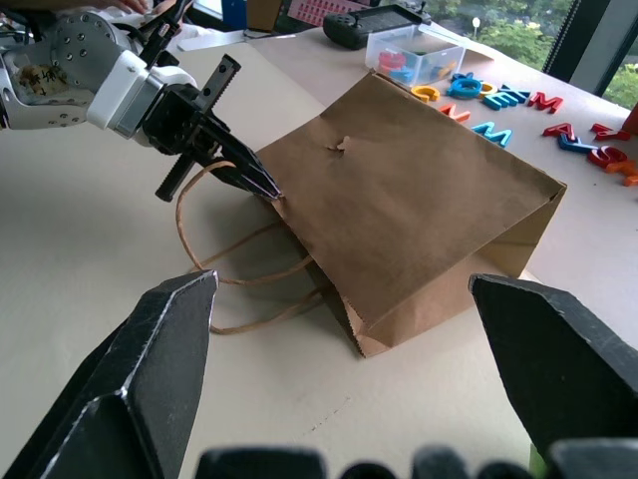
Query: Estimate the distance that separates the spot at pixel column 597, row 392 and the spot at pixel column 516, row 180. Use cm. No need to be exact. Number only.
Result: 22
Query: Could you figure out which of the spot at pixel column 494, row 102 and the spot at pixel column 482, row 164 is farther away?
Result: spot at pixel column 494, row 102
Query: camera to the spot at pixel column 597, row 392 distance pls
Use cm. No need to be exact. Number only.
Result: 6
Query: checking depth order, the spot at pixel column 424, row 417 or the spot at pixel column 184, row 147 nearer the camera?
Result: spot at pixel column 424, row 417
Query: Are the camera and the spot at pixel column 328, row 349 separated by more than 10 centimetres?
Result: Yes
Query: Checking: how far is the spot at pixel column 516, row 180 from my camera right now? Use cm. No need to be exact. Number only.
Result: 26
